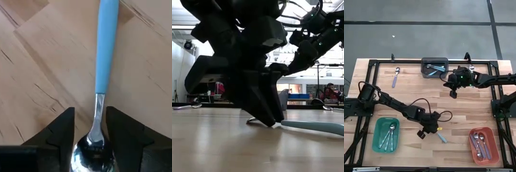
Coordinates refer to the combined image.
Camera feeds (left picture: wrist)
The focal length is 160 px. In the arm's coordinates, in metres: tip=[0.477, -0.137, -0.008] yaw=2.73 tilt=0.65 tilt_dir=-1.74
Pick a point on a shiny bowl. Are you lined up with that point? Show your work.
Shiny bowl: pixel (91, 152)
Spot straight below the gripper: (92, 114)
Offset right in the picture ≈ 0.000 m
Offset up in the picture ≈ -0.024 m
Picture right, in the arm's axes = (cos(yaw), sin(yaw)) = (cos(2.73), sin(2.73)) = (-0.916, 0.400)
Picture up, in the arm's axes = (-sin(yaw), cos(yaw)) = (-0.400, -0.916)
Move = offset right × picture right + offset up × picture up = 0.000 × (-0.916, 0.400) + (-0.024) × (-0.400, -0.916) = (0.010, 0.022) m
New position = tip + move = (0.477, -0.137) + (0.010, 0.022) = (0.487, -0.115) m
Distance to move = √(0.010² + 0.022²) = 0.024 m
Lined up (within 0.02 m)? 0.024 ≥ 0.02, so no
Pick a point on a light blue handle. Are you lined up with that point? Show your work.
Light blue handle: pixel (106, 43)
Spot straight below the gripper: (92, 114)
Offset right in the picture ≈ 0.013 m
Offset up in the picture ≈ 0.044 m
Picture right, in the arm's axes = (cos(yaw), sin(yaw)) = (cos(2.73), sin(2.73)) = (-0.916, 0.400)
Picture up, in the arm's axes = (-sin(yaw), cos(yaw)) = (-0.400, -0.916)
Move = offset right × picture right + offset up × picture up = 0.013 × (-0.916, 0.400) + 0.044 × (-0.400, -0.916) = (-0.030, -0.035) m
New position = tip + move = (0.477, -0.137) + (-0.030, -0.035) = (0.447, -0.172) m
Distance to move = √((-0.030)² + (-0.035)²) = 0.046 m
Lined up (within 0.02 m)? 0.046 ≥ 0.02, so no
